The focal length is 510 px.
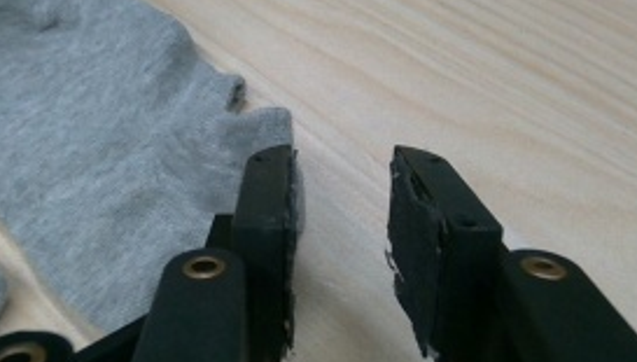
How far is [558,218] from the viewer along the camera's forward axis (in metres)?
0.147

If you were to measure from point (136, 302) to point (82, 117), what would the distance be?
0.227ft

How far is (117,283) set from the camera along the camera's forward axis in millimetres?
114

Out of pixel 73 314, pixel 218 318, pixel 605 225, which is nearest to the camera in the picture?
pixel 218 318

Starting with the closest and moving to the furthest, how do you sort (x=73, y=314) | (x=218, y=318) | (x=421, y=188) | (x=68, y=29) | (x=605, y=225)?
(x=218, y=318), (x=421, y=188), (x=73, y=314), (x=605, y=225), (x=68, y=29)

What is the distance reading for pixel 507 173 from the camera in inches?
6.03

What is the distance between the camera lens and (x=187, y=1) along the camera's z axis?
183mm

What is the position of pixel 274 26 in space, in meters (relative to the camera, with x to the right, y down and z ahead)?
(-0.016, -0.055, 0.178)

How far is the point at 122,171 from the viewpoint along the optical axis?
0.449ft

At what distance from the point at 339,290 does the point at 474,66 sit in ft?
0.298

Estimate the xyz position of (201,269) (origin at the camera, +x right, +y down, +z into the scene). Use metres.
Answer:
(-0.016, 0.012, 0.070)

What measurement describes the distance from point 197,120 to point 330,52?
0.055m

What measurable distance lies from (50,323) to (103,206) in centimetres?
3.2

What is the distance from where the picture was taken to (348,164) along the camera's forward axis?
15.3cm

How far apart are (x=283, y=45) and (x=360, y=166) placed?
0.054 meters

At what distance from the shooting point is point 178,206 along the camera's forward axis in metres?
0.130

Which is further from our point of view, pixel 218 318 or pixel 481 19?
pixel 481 19

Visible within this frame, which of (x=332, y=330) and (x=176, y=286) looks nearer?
(x=176, y=286)

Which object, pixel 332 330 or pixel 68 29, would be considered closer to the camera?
pixel 332 330

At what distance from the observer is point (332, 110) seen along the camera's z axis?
16.2 centimetres

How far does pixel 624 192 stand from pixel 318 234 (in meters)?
0.091

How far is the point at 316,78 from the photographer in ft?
0.550

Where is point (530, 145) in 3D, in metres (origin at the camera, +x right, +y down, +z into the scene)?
(0.065, -0.011, 0.158)
